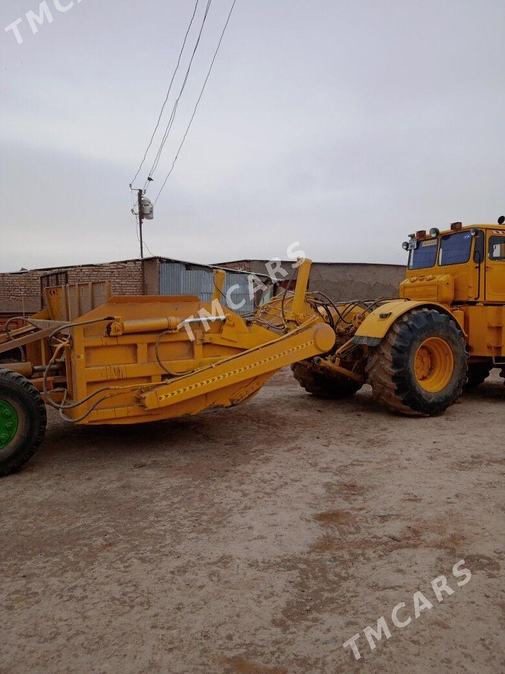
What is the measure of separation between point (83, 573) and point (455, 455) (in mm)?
3376

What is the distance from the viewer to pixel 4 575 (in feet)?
9.38

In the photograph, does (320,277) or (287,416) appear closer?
(287,416)

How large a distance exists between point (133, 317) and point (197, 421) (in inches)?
76.5

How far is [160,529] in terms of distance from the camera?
339 centimetres

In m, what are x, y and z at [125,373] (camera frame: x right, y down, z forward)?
(-1.18, 0.34, 4.81)

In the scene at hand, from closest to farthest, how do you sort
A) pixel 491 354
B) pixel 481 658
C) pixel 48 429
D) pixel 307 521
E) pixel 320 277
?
pixel 481 658 → pixel 307 521 → pixel 48 429 → pixel 491 354 → pixel 320 277

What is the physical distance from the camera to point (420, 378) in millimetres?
6574

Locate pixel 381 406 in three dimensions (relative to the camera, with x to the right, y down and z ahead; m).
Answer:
(1.78, 0.95, 7.15)

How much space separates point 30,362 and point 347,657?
4713 mm

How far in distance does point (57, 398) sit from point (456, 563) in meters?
3.60

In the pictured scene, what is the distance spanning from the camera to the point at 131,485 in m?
4.22

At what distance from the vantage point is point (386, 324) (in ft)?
20.1

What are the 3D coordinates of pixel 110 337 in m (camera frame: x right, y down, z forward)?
(-1.30, 0.01, 4.75)

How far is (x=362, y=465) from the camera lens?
182 inches

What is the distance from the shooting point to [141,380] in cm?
493

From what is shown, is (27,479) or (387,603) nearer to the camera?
(387,603)

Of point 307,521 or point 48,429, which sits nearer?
point 307,521

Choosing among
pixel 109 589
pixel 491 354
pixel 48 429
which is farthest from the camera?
pixel 491 354

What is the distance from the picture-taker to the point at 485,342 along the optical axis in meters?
6.98

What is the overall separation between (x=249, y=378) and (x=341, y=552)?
8.27 ft

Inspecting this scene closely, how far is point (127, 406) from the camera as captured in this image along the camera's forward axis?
190 inches

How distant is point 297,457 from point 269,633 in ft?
8.51
